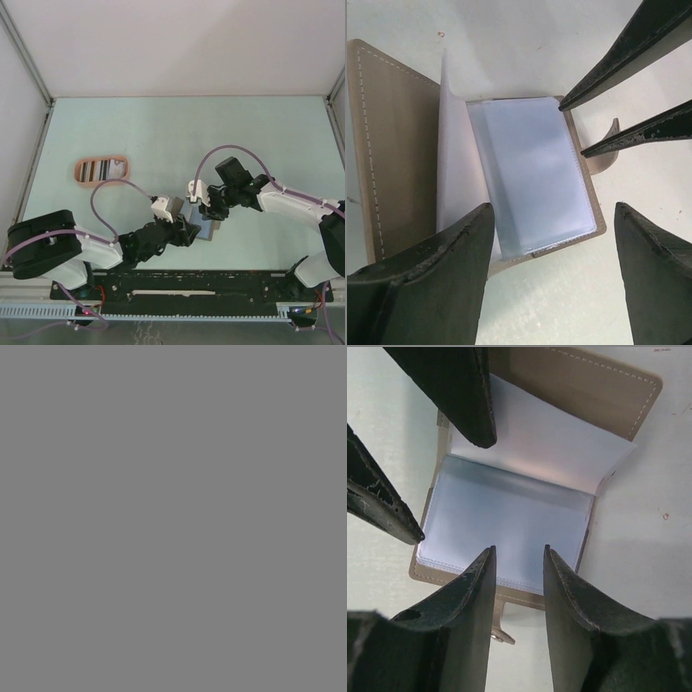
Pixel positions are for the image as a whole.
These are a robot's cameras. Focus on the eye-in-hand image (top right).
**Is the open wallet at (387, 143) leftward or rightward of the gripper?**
left

